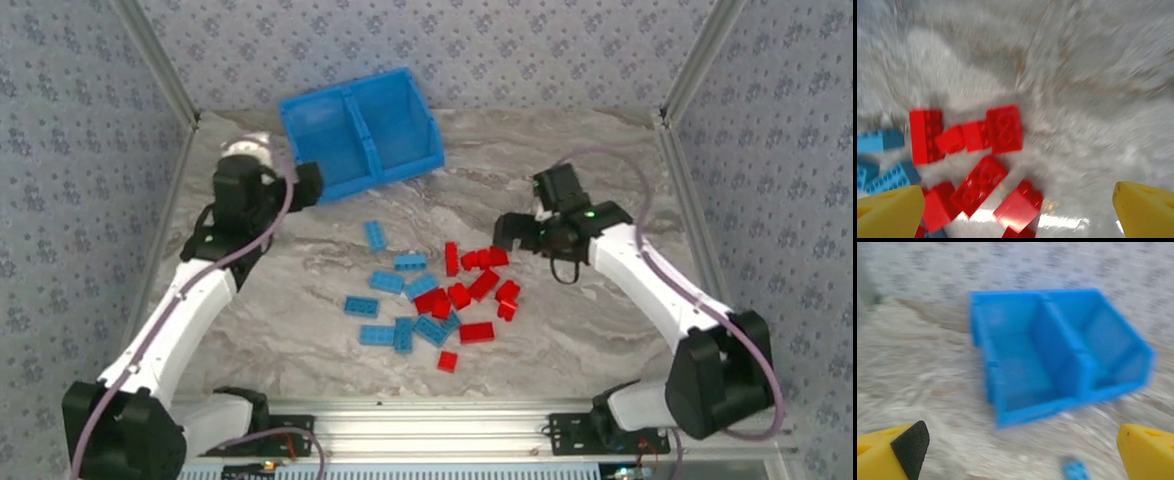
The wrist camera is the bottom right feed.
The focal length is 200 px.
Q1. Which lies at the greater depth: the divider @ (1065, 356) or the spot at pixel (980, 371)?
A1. the spot at pixel (980, 371)

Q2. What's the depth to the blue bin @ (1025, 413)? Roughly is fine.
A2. 298 mm

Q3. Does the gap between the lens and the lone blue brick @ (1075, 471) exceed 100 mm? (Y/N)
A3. Y

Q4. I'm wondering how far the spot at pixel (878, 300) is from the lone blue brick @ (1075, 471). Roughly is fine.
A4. 569 mm

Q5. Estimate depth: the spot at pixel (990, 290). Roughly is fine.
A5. 475 mm

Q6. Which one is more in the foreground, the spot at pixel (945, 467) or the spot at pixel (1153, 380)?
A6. the spot at pixel (945, 467)

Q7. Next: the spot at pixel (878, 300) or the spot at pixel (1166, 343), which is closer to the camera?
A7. the spot at pixel (878, 300)

